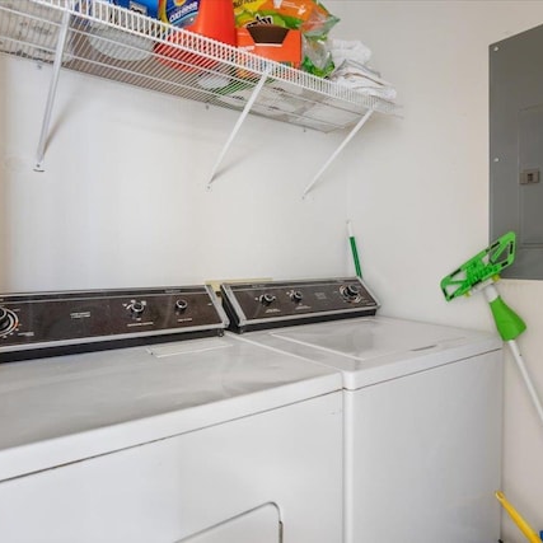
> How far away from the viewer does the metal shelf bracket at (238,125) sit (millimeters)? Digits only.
1269
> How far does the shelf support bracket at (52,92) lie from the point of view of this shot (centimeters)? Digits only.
104.4
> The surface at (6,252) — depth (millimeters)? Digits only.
1117
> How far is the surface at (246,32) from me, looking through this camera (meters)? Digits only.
1.148
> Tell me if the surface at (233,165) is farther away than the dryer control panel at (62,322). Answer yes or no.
yes
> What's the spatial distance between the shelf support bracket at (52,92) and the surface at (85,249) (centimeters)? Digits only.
37.4
